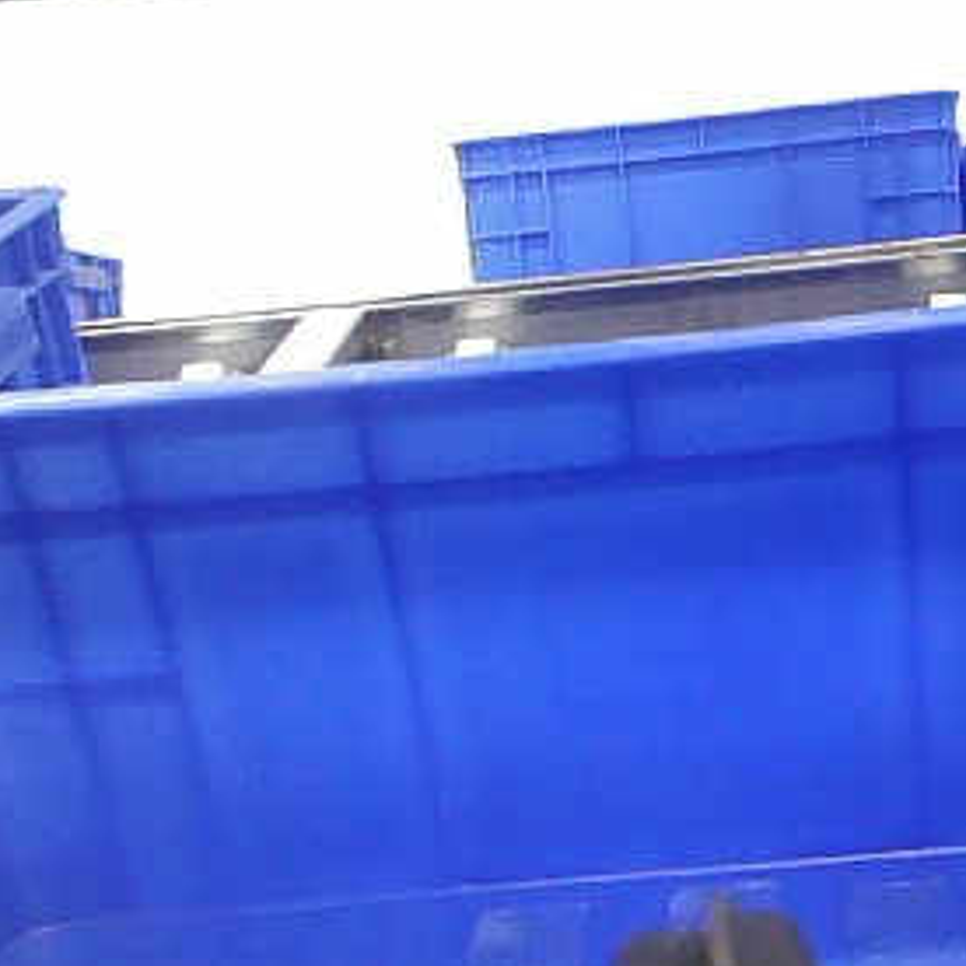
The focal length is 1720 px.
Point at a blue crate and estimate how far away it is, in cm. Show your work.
Position in the image: (862, 169)
Opposite edges: (466, 212), (957, 161)
Size in the image = √((957 - 466)² + (212 - 161)²) = 494 px
Physical size ≈ 42.9 cm
Distance = focal length · physical size / size in the image = 1720 · 42.9 / 494 = 149.4 cm
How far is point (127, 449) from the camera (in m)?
0.45
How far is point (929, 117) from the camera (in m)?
1.49
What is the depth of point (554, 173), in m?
1.50
